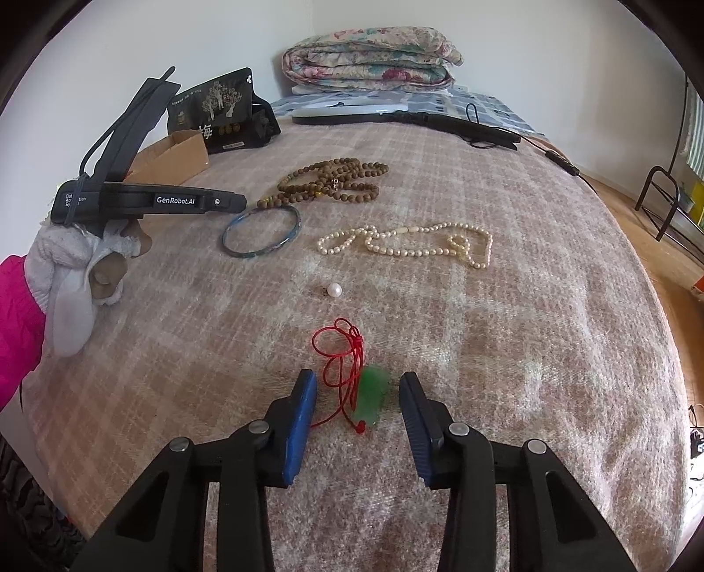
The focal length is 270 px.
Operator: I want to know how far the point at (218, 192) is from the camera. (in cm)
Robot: 20.2 centimeters
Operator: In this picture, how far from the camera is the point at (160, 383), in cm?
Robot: 12.9 centimeters
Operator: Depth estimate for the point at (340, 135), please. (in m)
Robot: 0.366 meters
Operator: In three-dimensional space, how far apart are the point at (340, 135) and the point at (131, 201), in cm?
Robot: 34.1 centimeters
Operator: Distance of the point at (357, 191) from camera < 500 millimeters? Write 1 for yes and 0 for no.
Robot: 1
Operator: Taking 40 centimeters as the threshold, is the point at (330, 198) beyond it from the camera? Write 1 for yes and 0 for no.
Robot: 0
